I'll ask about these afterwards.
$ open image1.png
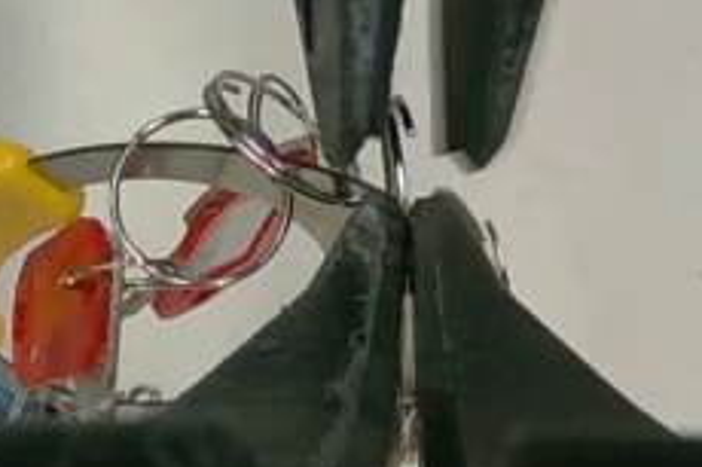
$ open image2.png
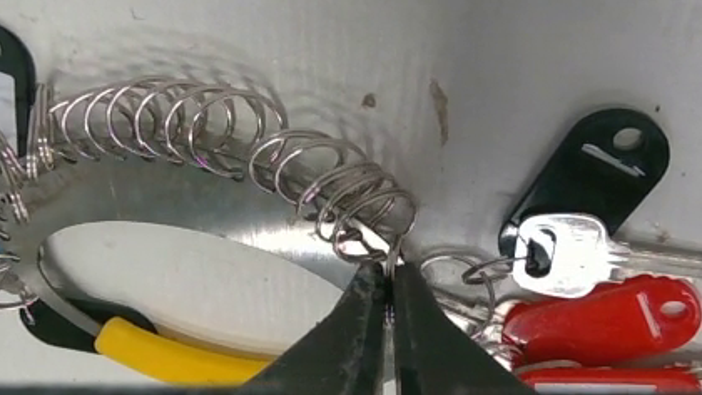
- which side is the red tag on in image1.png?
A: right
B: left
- B
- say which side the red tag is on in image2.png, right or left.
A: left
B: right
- B
